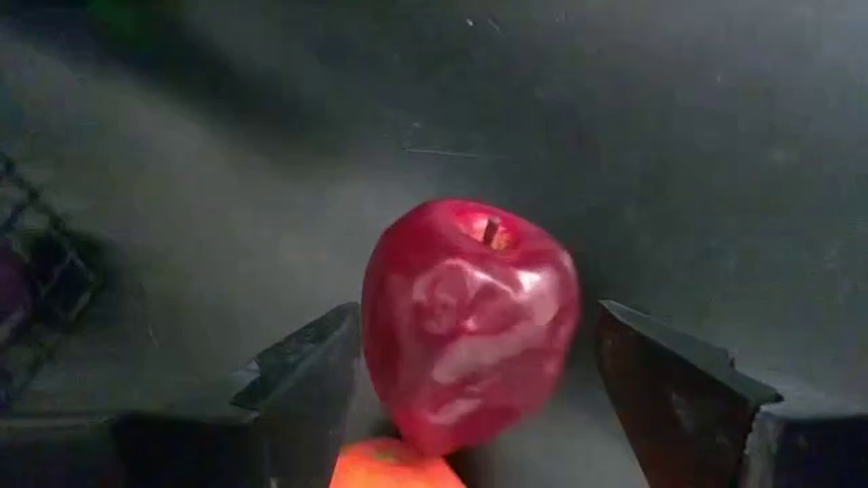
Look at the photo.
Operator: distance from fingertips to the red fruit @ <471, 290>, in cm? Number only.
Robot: 2.1
